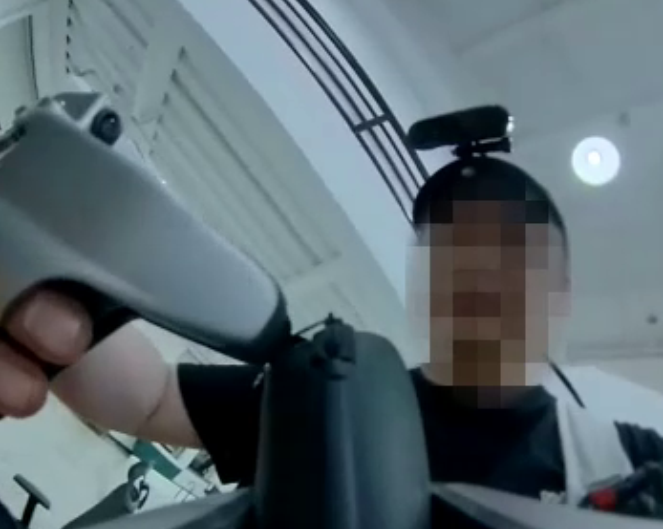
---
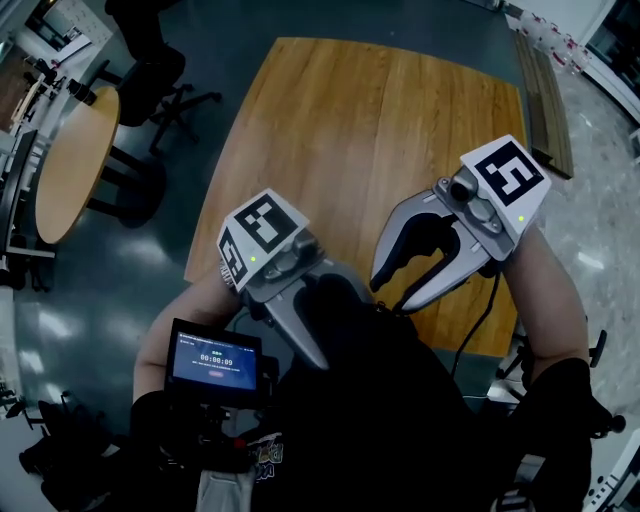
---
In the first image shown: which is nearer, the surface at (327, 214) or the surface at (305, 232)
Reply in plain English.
The nearer one is the surface at (327, 214).
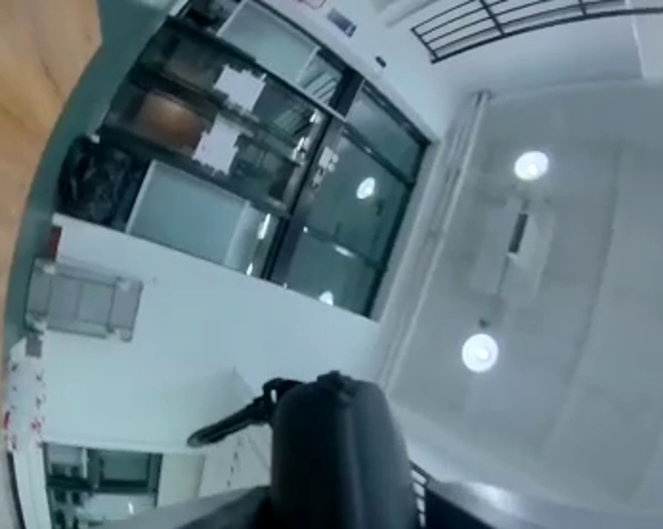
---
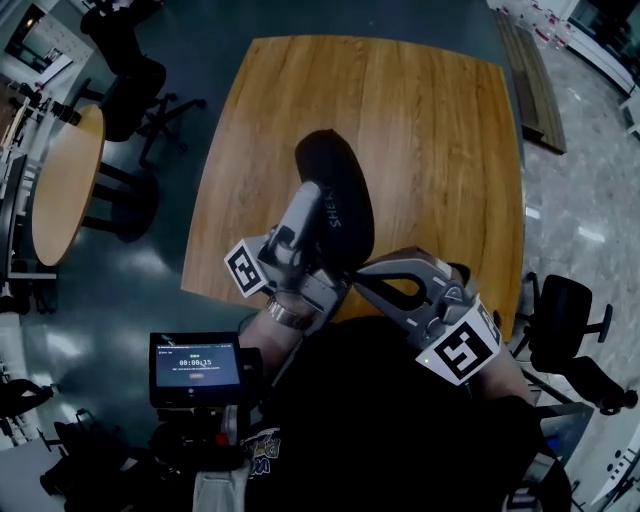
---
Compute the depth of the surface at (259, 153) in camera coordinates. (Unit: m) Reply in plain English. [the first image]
1.84 meters from the camera.
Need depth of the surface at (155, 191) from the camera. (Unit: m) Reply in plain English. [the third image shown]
Roughly 2.94 meters.
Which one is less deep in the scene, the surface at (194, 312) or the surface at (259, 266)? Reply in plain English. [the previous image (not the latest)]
It's the surface at (194, 312).
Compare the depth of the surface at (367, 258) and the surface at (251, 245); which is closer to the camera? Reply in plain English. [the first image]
The surface at (367, 258) is closest.
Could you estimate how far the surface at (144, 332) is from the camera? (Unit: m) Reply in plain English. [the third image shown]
The surface at (144, 332) sits about 2.54 meters away.
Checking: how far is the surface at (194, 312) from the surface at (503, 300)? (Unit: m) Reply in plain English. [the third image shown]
Estimated: 4.29 meters.
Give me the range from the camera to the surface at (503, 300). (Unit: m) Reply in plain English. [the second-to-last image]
About 4.09 meters.
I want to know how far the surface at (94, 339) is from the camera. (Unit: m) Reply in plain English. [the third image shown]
Looks like 2.26 meters.
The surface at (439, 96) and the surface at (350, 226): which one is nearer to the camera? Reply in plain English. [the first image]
Looks like the surface at (350, 226).
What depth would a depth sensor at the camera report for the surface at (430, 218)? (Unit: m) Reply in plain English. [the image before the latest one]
It's 4.61 meters away.
